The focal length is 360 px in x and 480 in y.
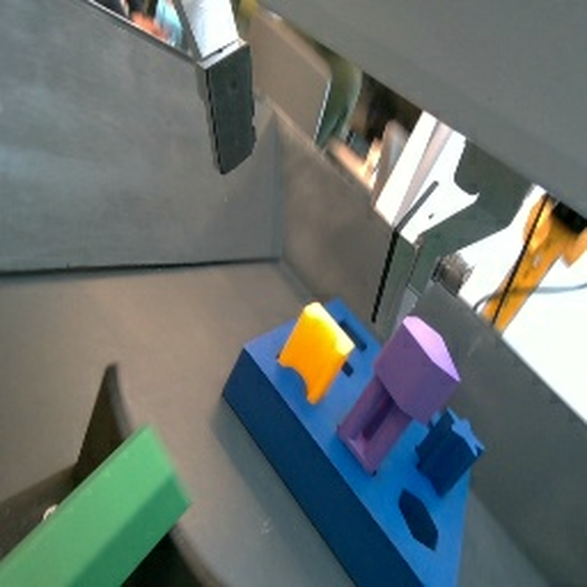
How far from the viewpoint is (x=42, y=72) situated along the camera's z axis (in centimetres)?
32.5

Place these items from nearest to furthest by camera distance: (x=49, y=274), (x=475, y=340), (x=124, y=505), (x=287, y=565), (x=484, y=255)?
(x=124, y=505), (x=287, y=565), (x=49, y=274), (x=475, y=340), (x=484, y=255)

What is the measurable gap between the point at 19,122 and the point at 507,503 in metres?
0.64

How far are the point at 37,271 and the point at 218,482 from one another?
0.21 m

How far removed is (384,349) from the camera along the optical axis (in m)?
0.29

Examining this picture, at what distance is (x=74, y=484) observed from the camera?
0.22 meters

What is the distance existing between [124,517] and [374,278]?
1.547 feet

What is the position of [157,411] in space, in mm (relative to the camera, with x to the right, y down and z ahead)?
(-108, 74, 298)

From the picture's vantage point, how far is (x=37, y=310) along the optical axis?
0.29 meters

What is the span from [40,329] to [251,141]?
22.3 centimetres

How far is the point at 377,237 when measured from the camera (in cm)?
56.6

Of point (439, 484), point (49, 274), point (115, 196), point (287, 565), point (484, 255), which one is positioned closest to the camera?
point (287, 565)

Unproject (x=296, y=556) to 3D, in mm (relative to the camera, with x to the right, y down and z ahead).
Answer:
(8, 158, 284)

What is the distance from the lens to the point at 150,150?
0.42 meters

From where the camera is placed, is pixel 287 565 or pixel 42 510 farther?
pixel 287 565

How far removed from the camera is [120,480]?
15.8cm

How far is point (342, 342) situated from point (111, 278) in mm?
239

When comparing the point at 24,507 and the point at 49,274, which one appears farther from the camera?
the point at 49,274

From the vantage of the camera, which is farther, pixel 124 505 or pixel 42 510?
pixel 42 510

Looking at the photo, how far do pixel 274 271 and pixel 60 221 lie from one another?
12.63 inches

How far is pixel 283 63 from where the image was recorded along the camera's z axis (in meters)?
1.46

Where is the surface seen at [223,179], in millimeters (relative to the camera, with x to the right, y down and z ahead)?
(-93, -124, 523)

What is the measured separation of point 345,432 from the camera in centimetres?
32.1
